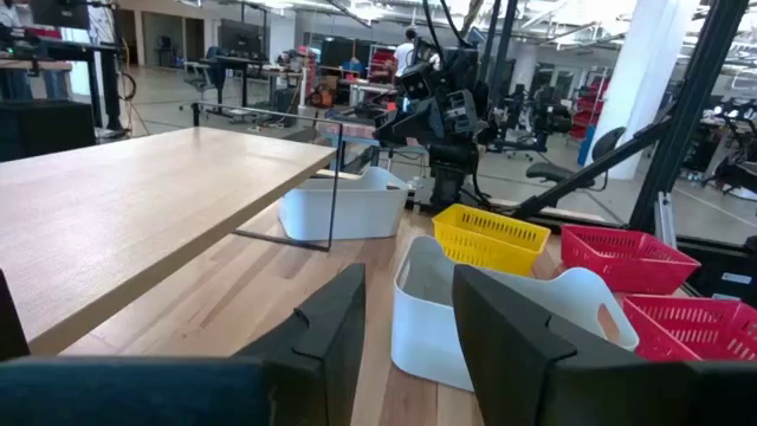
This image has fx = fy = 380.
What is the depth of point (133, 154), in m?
0.351
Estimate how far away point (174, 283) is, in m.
0.423
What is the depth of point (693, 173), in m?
3.707
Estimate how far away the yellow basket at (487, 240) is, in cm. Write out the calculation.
Physical span ≈ 14.5 cm
Edges: (434, 226), (540, 254)
Span in the image = √((540 − 434)² + (254 − 226)²) = 110 px
Depth = focal length × physical span / span in the image = 380 × 14.5 / 110 = 50.1 cm
